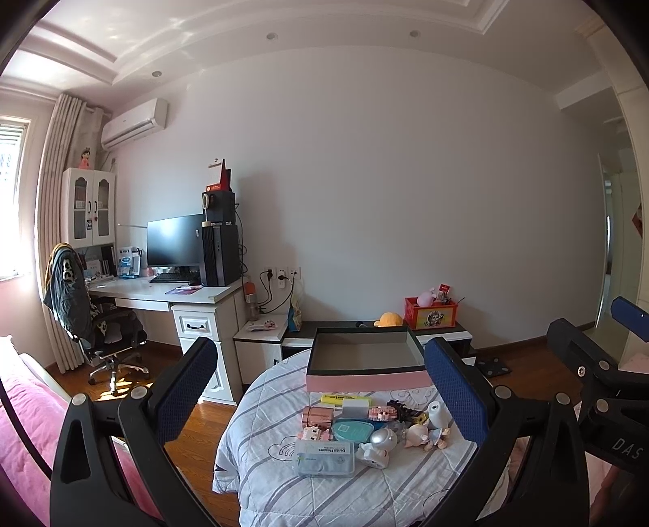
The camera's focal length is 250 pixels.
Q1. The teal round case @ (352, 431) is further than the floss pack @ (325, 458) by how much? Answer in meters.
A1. 0.06 meters

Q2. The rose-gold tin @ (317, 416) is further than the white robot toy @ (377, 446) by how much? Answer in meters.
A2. 0.09 meters

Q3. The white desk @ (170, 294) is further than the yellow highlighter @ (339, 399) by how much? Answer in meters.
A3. 0.80 meters

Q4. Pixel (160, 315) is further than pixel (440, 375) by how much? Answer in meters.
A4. 1.80 meters

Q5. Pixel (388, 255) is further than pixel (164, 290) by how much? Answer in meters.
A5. 0.28 meters

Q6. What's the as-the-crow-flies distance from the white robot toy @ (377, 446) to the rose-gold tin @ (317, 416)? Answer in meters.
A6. 0.13 meters

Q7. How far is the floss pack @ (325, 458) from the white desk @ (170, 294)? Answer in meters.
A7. 1.30 meters

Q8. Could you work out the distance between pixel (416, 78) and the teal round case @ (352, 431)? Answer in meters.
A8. 2.18 meters

